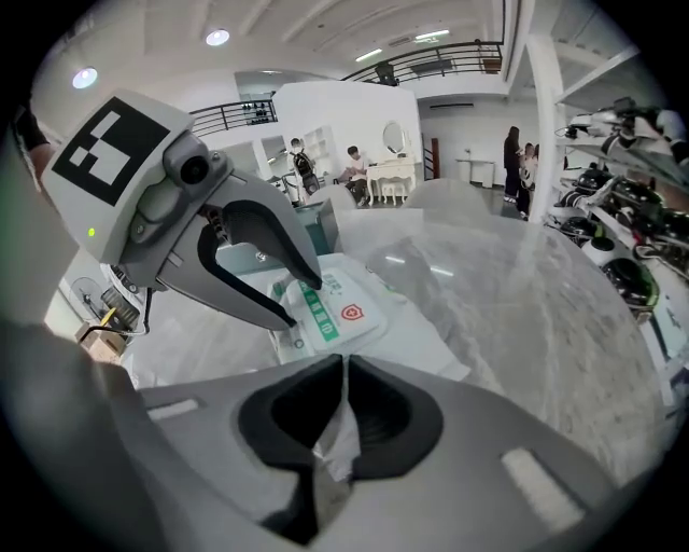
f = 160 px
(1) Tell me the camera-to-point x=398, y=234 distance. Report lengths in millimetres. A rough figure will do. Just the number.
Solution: 323
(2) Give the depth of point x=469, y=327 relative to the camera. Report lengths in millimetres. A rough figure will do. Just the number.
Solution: 133
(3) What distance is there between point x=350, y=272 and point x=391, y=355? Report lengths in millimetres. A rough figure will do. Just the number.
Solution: 101
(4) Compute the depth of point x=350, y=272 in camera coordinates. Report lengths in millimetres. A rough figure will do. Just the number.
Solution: 183
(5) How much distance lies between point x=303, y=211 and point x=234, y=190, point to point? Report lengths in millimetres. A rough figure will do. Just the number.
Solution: 255
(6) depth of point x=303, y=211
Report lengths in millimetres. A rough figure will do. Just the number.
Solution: 342
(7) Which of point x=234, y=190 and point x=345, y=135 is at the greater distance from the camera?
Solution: point x=345, y=135
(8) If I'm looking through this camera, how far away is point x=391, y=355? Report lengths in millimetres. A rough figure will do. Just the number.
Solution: 108
